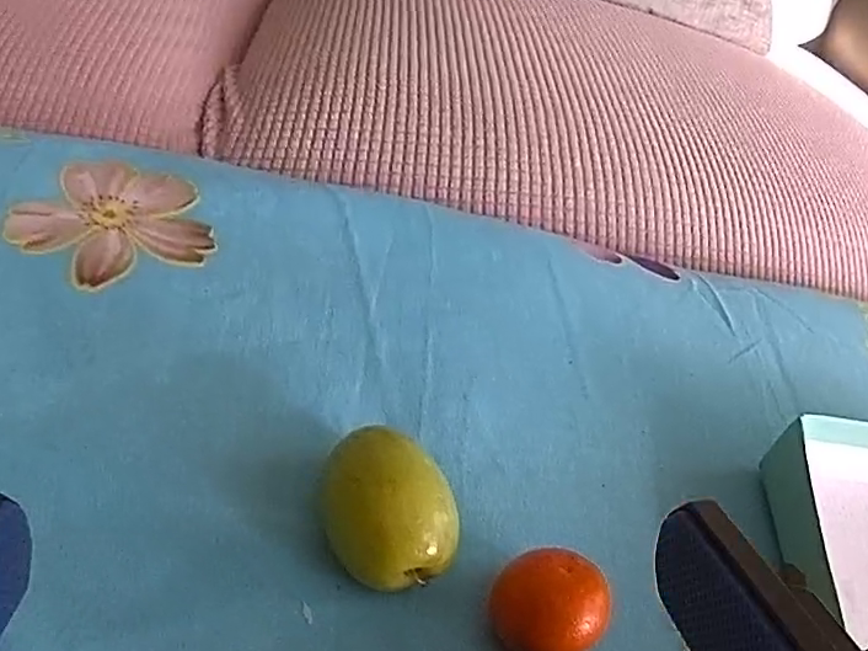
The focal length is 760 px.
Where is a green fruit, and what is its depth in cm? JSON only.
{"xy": [389, 501], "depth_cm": 20.3}
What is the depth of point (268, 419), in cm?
25.1
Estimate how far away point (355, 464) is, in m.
0.213
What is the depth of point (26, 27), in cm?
44.2
